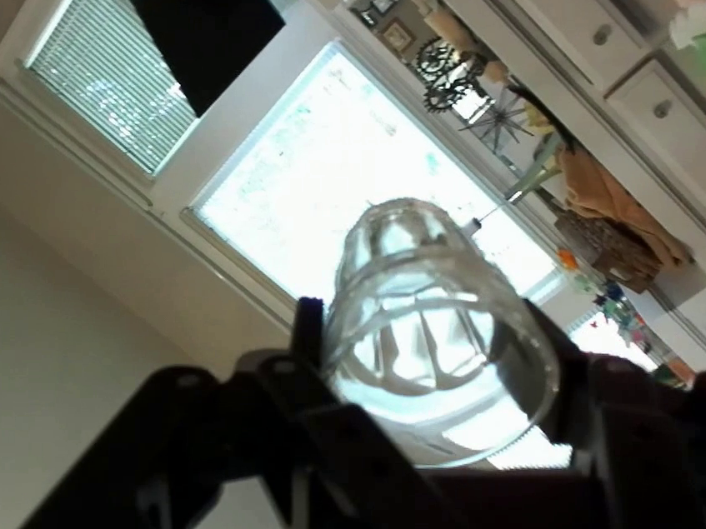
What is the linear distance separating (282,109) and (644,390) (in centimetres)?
224.4

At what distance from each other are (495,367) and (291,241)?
236.4cm

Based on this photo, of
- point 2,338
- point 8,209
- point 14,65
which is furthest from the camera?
point 8,209

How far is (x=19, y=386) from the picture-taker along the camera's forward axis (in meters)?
1.95

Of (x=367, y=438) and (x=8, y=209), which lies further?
(x=8, y=209)

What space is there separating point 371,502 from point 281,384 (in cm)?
4.1

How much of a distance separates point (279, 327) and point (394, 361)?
2487 mm

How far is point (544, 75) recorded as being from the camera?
1.61m

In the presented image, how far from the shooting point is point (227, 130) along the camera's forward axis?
2285 millimetres

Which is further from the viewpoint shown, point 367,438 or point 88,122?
point 88,122

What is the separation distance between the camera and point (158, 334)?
104.95 inches

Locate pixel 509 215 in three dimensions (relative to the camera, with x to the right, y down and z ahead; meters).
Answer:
(0.555, -0.176, 2.248)

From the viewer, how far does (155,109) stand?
7.525ft

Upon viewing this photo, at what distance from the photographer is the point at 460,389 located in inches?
6.24

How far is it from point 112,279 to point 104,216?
11.48 inches

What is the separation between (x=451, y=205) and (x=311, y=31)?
807mm

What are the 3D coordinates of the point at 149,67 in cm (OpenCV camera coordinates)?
(-75.7, -73.3, 222.0)

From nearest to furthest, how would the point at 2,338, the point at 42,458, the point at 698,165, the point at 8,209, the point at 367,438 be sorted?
1. the point at 367,438
2. the point at 698,165
3. the point at 42,458
4. the point at 2,338
5. the point at 8,209

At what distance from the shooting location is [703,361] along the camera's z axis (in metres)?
1.92

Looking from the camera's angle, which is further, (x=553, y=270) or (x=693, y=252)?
(x=553, y=270)

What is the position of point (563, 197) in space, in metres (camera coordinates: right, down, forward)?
(0.654, -0.212, 1.987)

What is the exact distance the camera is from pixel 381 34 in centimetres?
205.1

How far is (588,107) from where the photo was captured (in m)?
1.62
